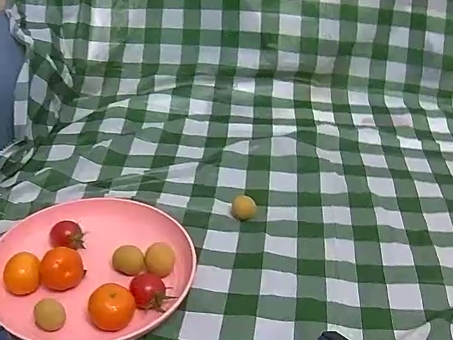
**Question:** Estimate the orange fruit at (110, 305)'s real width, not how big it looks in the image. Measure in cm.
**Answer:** The estimated width of the orange fruit at (110, 305) is 4.0 centimetres.

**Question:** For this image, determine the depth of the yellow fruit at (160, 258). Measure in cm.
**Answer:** The yellow fruit at (160, 258) sits 44.5 centimetres from the camera.

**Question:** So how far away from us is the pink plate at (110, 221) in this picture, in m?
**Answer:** The pink plate at (110, 221) has a depth from the camera of 0.509 metres.

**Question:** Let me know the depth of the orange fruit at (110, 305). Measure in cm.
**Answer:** The orange fruit at (110, 305) is at a depth of 39.0 centimetres.

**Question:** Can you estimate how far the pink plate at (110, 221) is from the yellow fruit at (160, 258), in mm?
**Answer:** In the real scene, the yellow fruit at (160, 258) and the pink plate at (110, 221) are separated by 91 millimetres, point to point.

